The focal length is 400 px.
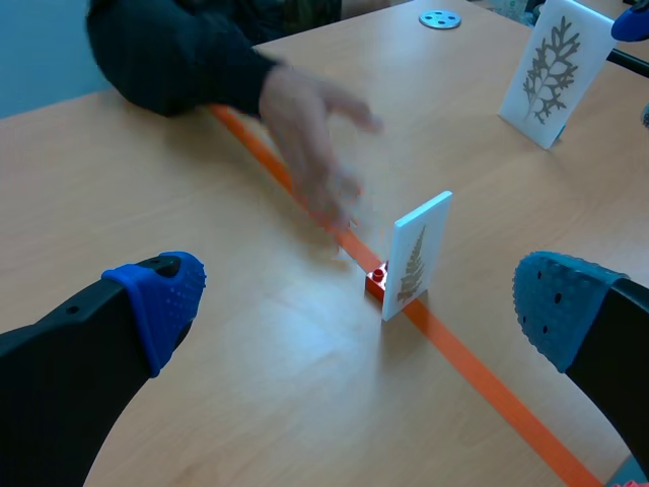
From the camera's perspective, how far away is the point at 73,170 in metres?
0.445

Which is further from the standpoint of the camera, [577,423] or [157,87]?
[157,87]

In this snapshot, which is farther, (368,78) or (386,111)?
(368,78)

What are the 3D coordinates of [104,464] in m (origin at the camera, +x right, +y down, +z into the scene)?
(-0.151, 0.143, 0.266)

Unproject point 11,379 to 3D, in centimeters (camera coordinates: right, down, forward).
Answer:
(-4.9, 2.0, 6.1)

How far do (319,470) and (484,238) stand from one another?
0.264 metres

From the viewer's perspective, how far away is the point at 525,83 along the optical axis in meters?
0.491

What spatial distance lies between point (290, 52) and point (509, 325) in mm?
530

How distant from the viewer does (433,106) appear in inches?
21.70

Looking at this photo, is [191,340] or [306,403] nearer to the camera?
[306,403]

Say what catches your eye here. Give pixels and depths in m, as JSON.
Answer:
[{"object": "small red block", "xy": [375, 281], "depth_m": 0.342}, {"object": "small blue disc", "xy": [438, 18], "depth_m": 0.734}, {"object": "card", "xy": [418, 259], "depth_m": 0.308}]

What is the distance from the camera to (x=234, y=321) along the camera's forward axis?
33.4 centimetres

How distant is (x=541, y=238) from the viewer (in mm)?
403

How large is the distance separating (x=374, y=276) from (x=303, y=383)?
4.24 inches

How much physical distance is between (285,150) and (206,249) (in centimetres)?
12.1

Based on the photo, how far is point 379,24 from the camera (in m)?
0.711

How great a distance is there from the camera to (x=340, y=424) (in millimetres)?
285

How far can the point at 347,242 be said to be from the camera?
0.389m
